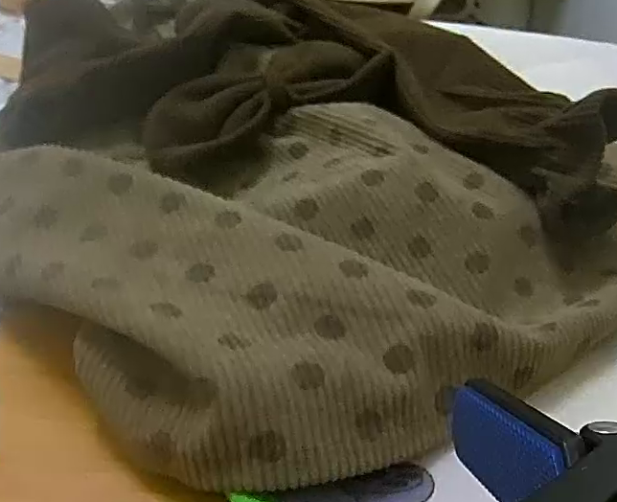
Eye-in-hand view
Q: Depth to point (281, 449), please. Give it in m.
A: 0.195 metres
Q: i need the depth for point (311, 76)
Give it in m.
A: 0.384 metres
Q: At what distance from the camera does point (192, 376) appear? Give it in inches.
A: 7.9 inches
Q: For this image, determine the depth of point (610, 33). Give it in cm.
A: 157.9 centimetres
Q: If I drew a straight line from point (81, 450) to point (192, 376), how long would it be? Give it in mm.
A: 51 millimetres
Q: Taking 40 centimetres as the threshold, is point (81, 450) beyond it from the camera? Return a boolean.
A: False
